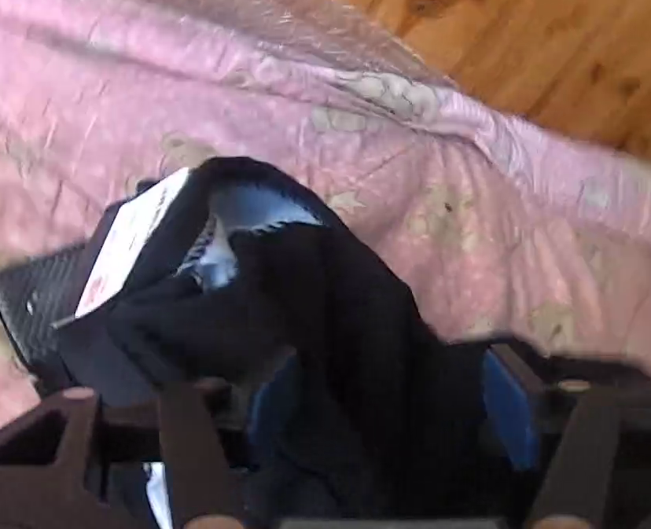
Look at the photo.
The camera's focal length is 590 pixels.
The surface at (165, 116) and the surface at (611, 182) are 15.7 in apart.
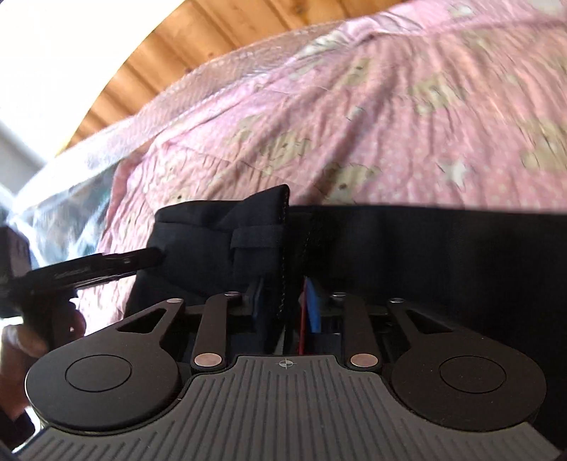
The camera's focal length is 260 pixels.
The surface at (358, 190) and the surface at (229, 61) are 12.4 in apart.
